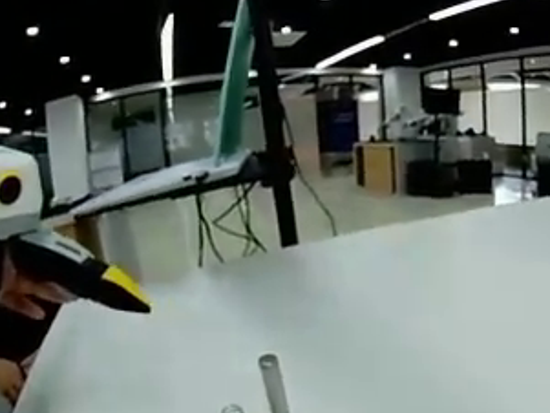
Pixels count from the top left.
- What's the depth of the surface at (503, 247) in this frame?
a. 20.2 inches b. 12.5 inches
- a
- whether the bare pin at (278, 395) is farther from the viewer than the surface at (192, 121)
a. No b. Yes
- a
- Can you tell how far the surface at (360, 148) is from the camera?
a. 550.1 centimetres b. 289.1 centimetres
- a
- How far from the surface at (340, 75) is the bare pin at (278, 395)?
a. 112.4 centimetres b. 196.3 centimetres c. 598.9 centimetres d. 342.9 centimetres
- c
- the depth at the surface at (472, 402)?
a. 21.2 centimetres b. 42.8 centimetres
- a
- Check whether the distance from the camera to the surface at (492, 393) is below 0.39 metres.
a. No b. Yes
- b
